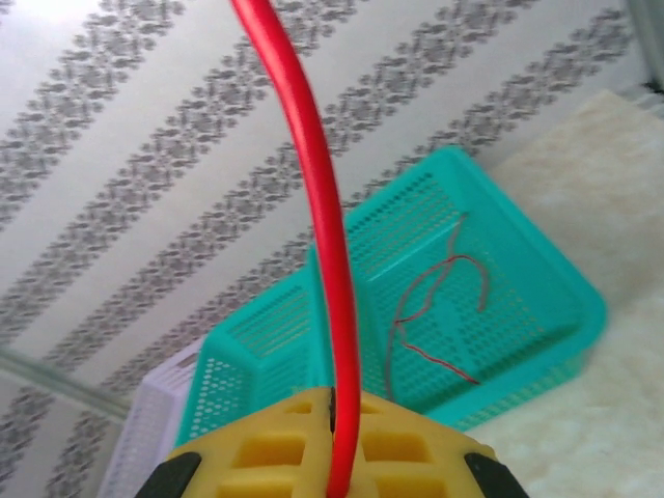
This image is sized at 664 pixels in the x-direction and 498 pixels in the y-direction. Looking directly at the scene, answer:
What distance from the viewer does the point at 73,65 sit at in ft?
1.692

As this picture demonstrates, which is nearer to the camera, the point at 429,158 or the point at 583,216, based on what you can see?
the point at 583,216

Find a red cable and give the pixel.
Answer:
(311, 156)

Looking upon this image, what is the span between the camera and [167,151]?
0.593 metres

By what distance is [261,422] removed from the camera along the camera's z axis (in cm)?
7.4

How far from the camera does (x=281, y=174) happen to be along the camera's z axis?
0.624 metres

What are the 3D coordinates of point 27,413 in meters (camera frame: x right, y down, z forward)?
(-0.628, 0.330, 0.832)

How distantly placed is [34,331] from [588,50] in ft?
3.503

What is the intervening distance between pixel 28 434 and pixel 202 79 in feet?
2.602

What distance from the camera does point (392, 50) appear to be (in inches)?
20.40

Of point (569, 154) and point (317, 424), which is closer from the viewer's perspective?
point (317, 424)

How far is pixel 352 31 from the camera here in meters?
0.503

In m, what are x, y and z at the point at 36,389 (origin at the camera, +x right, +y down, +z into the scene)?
(-0.636, 0.293, 0.868)

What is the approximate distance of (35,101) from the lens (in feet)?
1.776

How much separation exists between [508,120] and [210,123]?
1.392ft

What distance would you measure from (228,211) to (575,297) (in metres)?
0.507

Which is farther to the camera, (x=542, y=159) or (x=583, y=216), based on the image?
(x=542, y=159)

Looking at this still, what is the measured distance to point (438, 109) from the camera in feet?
1.865
